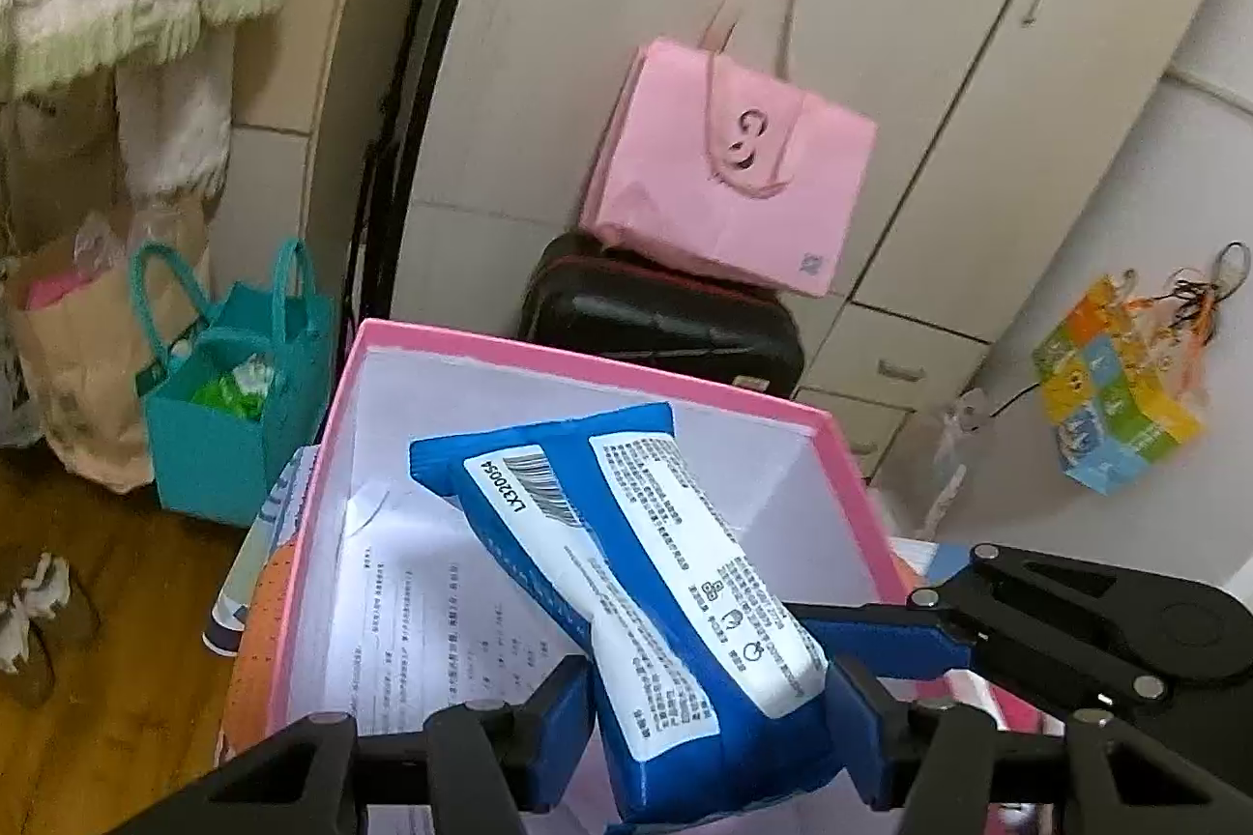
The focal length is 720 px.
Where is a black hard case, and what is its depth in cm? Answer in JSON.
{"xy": [658, 314], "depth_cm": 84.3}
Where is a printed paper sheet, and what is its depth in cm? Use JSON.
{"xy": [426, 623], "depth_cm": 28.8}
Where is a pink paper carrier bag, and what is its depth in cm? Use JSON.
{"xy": [736, 188], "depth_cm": 82.2}
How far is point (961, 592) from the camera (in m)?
0.18
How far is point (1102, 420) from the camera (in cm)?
88.5
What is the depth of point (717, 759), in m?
0.14
